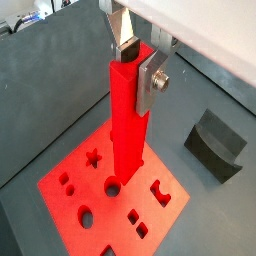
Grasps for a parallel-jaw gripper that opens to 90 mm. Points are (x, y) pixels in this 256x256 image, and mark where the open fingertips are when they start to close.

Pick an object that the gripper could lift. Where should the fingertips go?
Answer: [[224, 153], [235, 187]]

